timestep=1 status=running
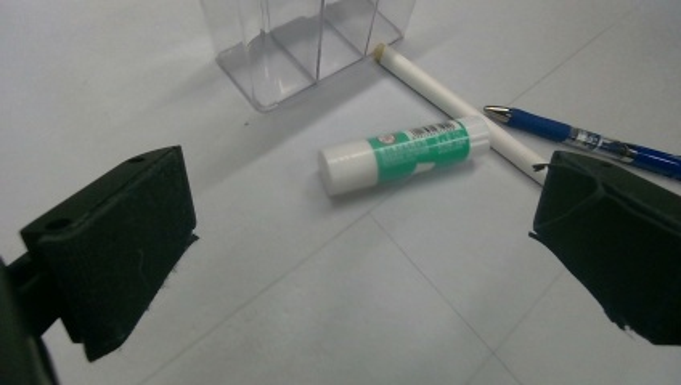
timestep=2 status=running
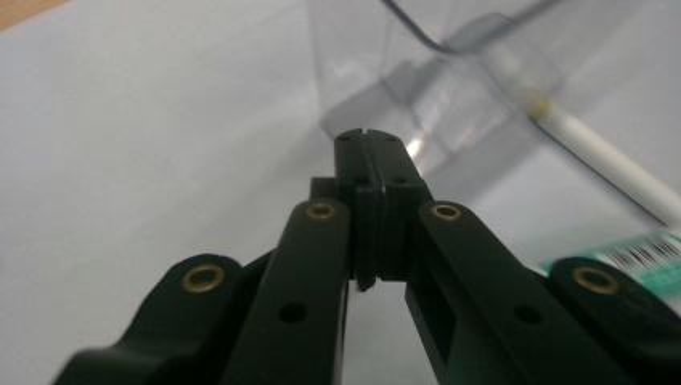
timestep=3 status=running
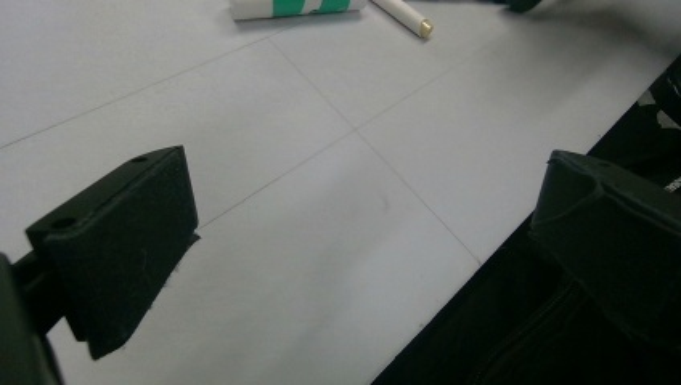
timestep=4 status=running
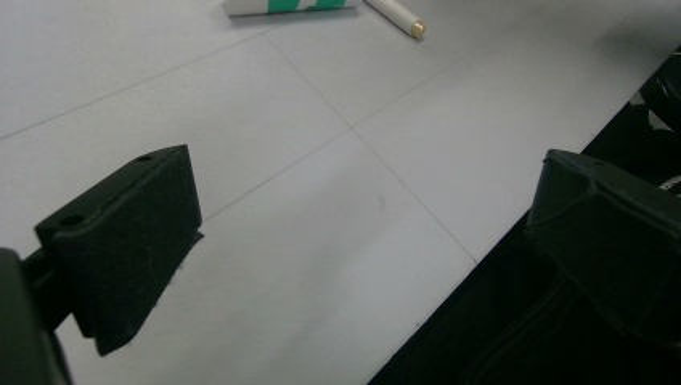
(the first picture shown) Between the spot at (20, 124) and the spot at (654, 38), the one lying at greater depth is the spot at (654, 38).
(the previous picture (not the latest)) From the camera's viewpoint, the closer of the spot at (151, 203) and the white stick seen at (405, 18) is the spot at (151, 203).
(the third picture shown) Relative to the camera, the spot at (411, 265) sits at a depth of nineteen centimetres.
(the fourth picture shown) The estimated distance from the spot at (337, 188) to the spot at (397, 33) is fourteen centimetres.
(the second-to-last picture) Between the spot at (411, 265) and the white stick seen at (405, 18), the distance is nineteen centimetres.
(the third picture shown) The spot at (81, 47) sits twenty-one centimetres from the camera.
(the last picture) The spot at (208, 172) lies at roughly eighteen centimetres from the camera.
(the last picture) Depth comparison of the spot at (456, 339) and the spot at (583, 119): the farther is the spot at (583, 119).
